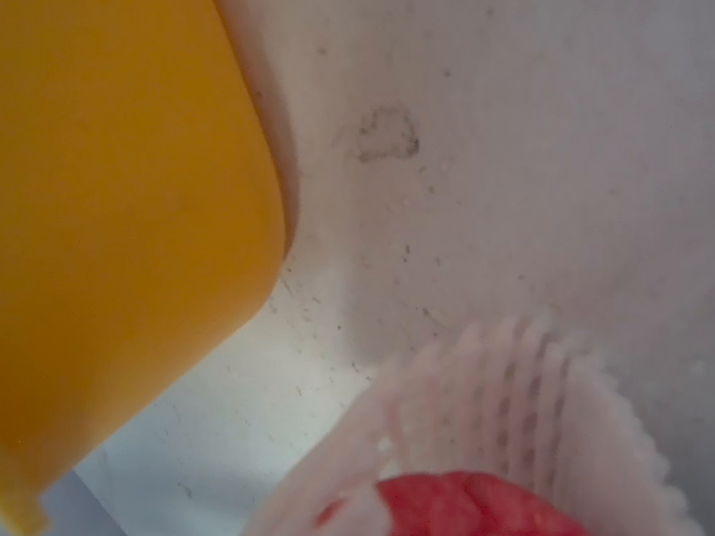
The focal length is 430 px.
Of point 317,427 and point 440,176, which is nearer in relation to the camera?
point 440,176

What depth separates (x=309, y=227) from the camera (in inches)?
4.14

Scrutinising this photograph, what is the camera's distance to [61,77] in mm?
68

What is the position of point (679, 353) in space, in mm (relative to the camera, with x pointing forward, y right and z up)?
(60, 52, -13)

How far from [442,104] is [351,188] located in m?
0.028

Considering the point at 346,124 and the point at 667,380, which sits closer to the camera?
the point at 667,380

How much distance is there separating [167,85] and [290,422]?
0.379ft

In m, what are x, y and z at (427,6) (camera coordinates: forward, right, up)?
(0.064, 0.011, 0.036)

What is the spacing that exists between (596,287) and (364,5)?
0.057 m

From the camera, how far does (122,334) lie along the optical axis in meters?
0.079

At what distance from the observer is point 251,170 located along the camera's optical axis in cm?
9.0

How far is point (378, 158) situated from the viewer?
82 millimetres

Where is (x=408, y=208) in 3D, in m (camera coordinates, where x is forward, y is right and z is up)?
(0.083, 0.010, 0.011)

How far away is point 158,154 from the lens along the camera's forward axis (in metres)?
0.078

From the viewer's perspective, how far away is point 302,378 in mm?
142

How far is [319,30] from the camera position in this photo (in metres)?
0.078

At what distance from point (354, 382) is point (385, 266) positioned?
0.044 meters

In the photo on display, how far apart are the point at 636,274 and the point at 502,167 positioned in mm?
26

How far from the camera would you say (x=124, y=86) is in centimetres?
7.4

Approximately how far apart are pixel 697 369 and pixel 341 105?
2.97 inches

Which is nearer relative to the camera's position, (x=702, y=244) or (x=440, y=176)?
(x=702, y=244)

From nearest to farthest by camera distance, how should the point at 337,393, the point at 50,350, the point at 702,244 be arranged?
the point at 702,244 < the point at 50,350 < the point at 337,393

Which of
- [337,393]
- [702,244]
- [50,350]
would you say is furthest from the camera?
[337,393]
